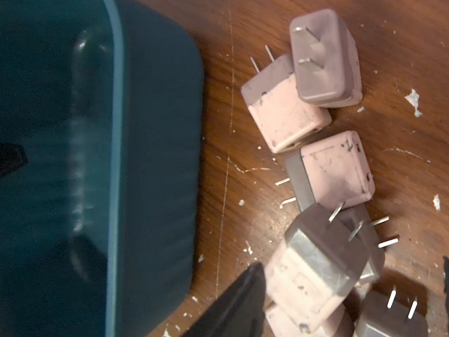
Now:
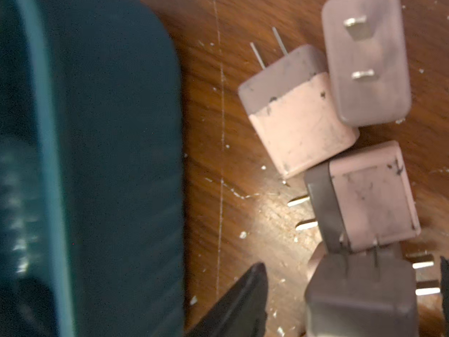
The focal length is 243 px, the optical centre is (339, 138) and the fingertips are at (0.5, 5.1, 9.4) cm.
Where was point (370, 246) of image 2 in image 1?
[333, 209]
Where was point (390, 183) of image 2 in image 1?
[343, 158]
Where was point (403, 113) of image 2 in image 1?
[345, 95]
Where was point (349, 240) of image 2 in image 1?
[316, 203]
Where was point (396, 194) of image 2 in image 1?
[348, 166]
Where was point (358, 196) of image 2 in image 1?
[321, 170]
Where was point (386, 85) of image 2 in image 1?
[328, 72]
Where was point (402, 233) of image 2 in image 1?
[355, 197]
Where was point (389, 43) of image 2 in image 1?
[330, 44]
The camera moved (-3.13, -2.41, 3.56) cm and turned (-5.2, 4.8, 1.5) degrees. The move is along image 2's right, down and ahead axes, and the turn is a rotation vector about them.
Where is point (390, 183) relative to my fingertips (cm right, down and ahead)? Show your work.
In image 1: (343, 158)
Lens distortion: small
Without the rotation = (343, 158) rotated by (5.2, -4.8, -1.5) degrees = (323, 136)
Shift in x = 323 - 390 = -67 px
Pixels from centre = 323 - 339 = -16 px
Depth = (focal length * move right - pixels from centre * move ahead) / shift = (243 * (-3.13) - (-16) * 3.56) / (-67) = (-760.59 - (-56.96)) / (-67) = -703.63 / (-67) = 10.5 cm
Right of the camera = (x - centre x) * depth / focal length = (390 - 339) * 10.5 / 243 = 2.2 cm
Down from the camera = (y - centre y) * depth / focal length = (183 - 138) * 10.5 / 243 = 1.9 cm
Offset = (right, down, depth) - fingertips = (2.2, 1.9, 10.5) - (0.5, 5.1, 9.4) = (1.7, -3.2, 1.1) cm
Between the fingers? no
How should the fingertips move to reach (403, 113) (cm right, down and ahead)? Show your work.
In image 1: (345, 95)
Lens distortion: small
Without the rotation = (345, 95) rotated by (5.2, -4.8, -1.5) degrees = (323, 72)
Shift in x = 323 - 403 = -80 px
Pixels from centre = 323 - 339 = -16 px
Depth = (focal length * move right - pixels from centre * move ahead) / shift = (243 * (-3.13) - (-16) * 3.56) / (-80) = (-760.59 - (-56.96)) / (-80) = -703.63 / (-80) = 8.8 cm
Right of the camera = (x - centre x) * depth / focal length = (403 - 339) * 8.8 / 243 = 2.3 cm
Down from the camera = (y - centre y) * depth / focal length = (113 - 138) * 8.8 / 243 = -0.9 cm
Offset = (right, down, depth) - fingertips = (2.3, -0.9, 8.8) - (0.5, 5.1, 9.4) = (1.8, -6.0, -0.6) cm
Between the fingers? no
